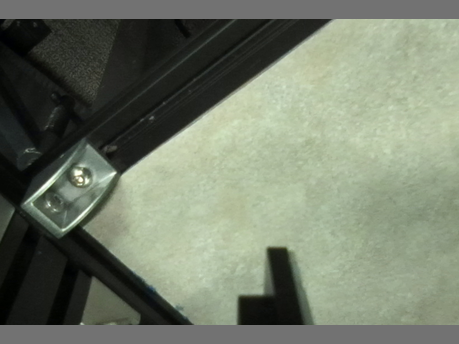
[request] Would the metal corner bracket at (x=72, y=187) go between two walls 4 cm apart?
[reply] yes
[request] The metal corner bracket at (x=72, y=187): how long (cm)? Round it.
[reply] 3 cm
